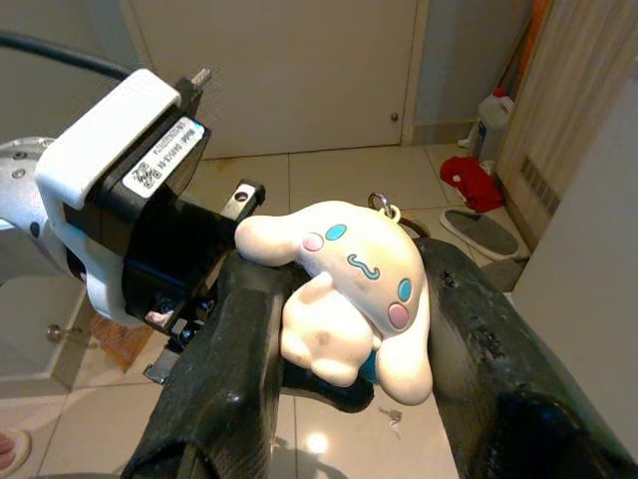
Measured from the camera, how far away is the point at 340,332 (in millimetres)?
83

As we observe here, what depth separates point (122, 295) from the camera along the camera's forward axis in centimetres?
15.9

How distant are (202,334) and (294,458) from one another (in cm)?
91.8

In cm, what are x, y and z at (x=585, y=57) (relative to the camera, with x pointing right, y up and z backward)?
(55.7, 37.4, -84.4)

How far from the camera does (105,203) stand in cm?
10.3

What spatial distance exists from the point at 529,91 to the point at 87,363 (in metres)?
1.27

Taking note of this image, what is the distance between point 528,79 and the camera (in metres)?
0.99

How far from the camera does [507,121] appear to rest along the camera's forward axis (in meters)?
1.06

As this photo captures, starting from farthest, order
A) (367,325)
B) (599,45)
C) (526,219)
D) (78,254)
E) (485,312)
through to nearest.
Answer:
1. (526,219)
2. (599,45)
3. (78,254)
4. (367,325)
5. (485,312)

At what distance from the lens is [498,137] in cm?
113.6

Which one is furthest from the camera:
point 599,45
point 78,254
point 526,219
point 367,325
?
point 526,219

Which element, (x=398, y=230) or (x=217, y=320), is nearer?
(x=217, y=320)

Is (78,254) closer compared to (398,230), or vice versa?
(398,230)

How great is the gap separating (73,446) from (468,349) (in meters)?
1.09

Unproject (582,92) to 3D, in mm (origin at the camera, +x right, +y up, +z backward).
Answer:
(559, 306, -856)

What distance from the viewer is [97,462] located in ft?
2.87

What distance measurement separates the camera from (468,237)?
41.77 inches

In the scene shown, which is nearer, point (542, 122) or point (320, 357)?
point (320, 357)

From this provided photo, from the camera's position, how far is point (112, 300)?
0.514 ft

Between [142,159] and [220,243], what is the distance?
0.06 m

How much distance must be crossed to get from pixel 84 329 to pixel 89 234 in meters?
1.08

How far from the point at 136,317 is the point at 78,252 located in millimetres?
43

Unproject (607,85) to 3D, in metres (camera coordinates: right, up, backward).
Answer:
(0.573, 0.301, -0.803)
